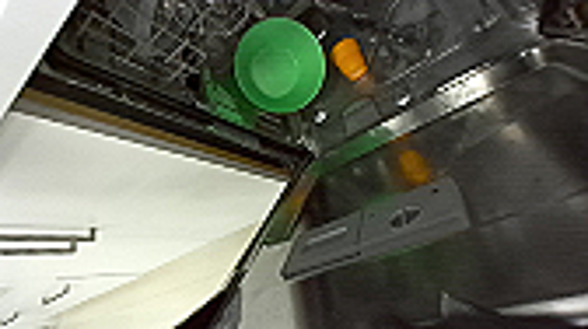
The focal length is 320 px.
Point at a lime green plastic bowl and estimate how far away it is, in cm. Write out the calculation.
Position in the image: (278, 57)
Edge pixels: (236, 64), (323, 64)
Span in pixels = 323 - 236 = 87 px
Actual span ≈ 20.0 cm
Depth = focal length · actual span / span in pixels = 320 · 20.0 / 87 = 73.6 cm
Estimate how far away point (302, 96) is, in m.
0.74
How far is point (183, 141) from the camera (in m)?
0.62
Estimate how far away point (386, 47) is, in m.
0.69
